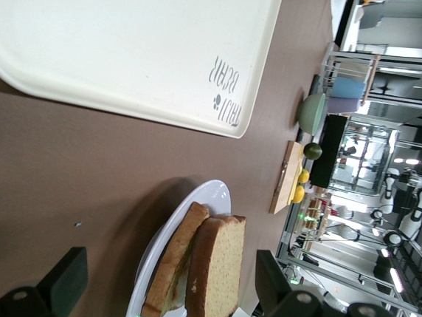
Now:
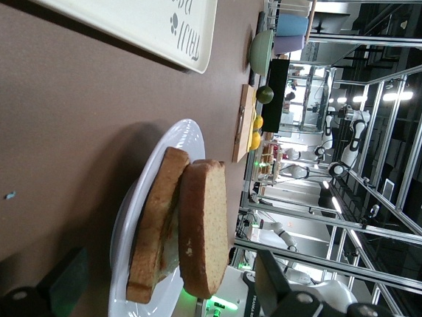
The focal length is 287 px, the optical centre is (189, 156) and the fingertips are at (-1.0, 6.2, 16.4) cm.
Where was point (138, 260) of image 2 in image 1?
[154, 287]
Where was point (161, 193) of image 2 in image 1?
[181, 238]
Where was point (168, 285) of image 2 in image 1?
out of view
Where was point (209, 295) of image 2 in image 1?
out of view
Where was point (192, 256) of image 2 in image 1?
[195, 293]
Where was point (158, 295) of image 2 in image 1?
out of view
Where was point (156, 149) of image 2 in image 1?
[183, 202]
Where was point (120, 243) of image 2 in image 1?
[142, 270]
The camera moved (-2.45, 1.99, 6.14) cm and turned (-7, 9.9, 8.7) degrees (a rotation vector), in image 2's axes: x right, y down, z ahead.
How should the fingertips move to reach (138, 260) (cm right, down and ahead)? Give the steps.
Match in image 1: (154, 287)
Lens distortion: small
With the camera's turn undone = (154, 287) rotated by (7, -9.9, -8.7) degrees = (123, 257)
Parallax in x = 123 - 138 = -15 px
Pixels from centre = 123 - 189 = -66 px
Depth = (focal length × move right - pixels from centre × move ahead) / parallax = (287 × (-2.45) - (-66) × 6.14) / (-15) = (-703.15 - (-405.24)) / (-15) = -297.91 / (-15) = 19.9 cm
Right of the camera = (x - centre x) × depth / focal length = (138 - 189) × 19.9 / 287 = -3.5 cm
Down from the camera = (y - centre y) × depth / focal length = (260 - 156) × 19.9 / 287 = 7.2 cm
From the fingertips = (right, down, depth) - fingertips = (-3.5, 7.2, 19.9) - (-1.0, 6.2, 16.4) = (-2.5, 1.0, 3.5) cm
Would closing now pinch that exact spot? no
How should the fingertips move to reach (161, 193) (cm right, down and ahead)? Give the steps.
Match in image 1: (181, 238)
Lens distortion: small
With the camera's turn undone = (181, 238) rotated by (7, -9.9, -8.7) degrees = (142, 206)
Parallax in x = 142 - 161 = -19 px
Pixels from centre = 142 - 189 = -47 px
Depth = (focal length × move right - pixels from centre × move ahead) / parallax = (287 × (-2.45) - (-47) × 6.14) / (-19) = (-703.15 - (-288.58)) / (-19) = -414.57 / (-19) = 21.8 cm
Right of the camera = (x - centre x) × depth / focal length = (161 - 189) × 21.8 / 287 = -2.1 cm
Down from the camera = (y - centre y) × depth / focal length = (193 - 156) × 21.8 / 287 = 2.8 cm
From the fingertips = (right, down, depth) - fingertips = (-2.1, 2.8, 21.8) - (-1.0, 6.2, 16.4) = (-1.1, -3.4, 5.4) cm
Would closing now pinch that exact spot? no
